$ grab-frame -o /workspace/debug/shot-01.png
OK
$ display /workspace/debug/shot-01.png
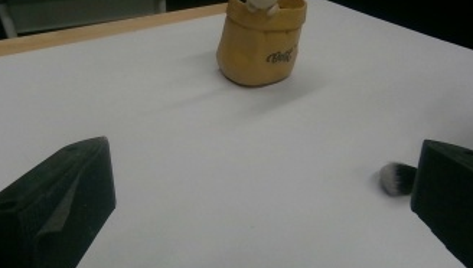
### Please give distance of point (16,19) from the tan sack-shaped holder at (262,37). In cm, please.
roughly 155.4 centimetres

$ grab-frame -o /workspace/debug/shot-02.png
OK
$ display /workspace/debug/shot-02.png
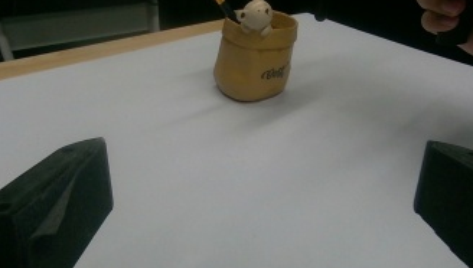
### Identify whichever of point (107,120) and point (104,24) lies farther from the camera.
point (104,24)

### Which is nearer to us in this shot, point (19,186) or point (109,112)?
point (19,186)

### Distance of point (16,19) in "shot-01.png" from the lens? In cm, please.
roughly 137.8 centimetres

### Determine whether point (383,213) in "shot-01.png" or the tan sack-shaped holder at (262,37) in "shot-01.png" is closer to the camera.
point (383,213) in "shot-01.png"

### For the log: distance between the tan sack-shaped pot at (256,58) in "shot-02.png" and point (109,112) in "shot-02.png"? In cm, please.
roughly 15.0 centimetres

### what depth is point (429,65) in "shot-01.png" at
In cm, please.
roughly 40.8 centimetres

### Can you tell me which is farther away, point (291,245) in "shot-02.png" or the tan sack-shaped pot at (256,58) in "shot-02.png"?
the tan sack-shaped pot at (256,58) in "shot-02.png"

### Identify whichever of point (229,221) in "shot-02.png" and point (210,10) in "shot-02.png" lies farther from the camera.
point (210,10) in "shot-02.png"

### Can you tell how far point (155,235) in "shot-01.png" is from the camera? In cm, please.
roughly 17.8 centimetres

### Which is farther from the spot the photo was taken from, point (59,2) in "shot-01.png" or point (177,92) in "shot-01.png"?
point (59,2) in "shot-01.png"

